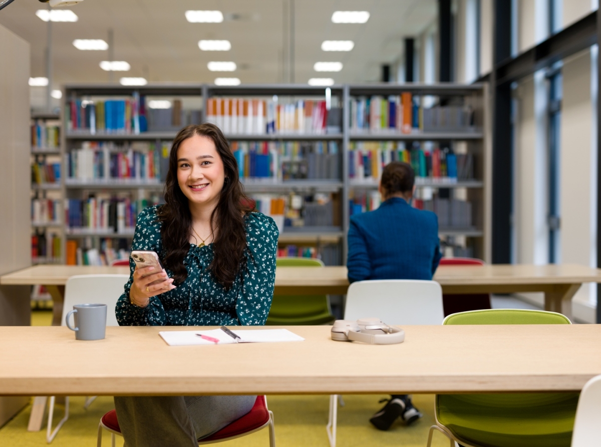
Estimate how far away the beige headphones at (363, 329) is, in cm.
158.1
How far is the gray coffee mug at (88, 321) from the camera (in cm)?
156.2
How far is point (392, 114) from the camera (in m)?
5.13
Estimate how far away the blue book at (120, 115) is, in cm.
503.5
